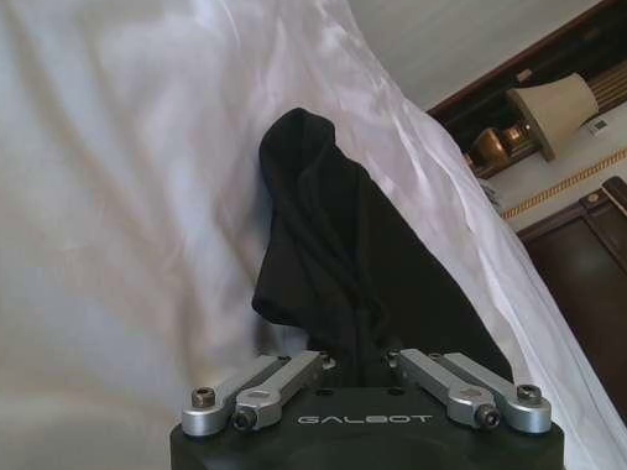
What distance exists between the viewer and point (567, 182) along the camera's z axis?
241.3cm

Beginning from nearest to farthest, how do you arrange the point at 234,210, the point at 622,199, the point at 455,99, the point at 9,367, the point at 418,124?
the point at 9,367 < the point at 234,210 < the point at 418,124 < the point at 622,199 < the point at 455,99

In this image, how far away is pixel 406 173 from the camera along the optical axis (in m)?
0.685

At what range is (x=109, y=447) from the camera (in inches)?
5.27

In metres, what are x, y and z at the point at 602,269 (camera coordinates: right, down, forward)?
(1.176, 0.138, 1.948)

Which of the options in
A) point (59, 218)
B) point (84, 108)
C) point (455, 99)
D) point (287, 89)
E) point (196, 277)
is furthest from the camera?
point (455, 99)

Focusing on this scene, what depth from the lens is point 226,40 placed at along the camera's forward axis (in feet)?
0.891

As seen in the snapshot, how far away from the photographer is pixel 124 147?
0.175m

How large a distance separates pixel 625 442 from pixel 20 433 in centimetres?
93.6

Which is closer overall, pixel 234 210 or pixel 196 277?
pixel 196 277

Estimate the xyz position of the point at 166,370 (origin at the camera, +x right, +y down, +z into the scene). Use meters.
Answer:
(-0.048, 0.044, 0.159)

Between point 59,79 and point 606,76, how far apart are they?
3.229m

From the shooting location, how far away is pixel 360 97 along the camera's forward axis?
2.064ft

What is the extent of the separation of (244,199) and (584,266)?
2130mm

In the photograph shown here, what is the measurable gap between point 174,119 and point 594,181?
2.533 meters

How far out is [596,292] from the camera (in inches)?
74.86

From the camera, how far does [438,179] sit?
0.951 metres

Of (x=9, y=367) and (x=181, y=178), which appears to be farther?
(x=181, y=178)

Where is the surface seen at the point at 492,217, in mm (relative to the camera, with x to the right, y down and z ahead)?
(396, -40, 1069)

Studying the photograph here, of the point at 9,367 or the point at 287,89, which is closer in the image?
the point at 9,367

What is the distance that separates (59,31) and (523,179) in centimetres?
274.4

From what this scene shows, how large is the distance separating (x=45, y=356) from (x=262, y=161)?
0.474ft

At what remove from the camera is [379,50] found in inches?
137.84
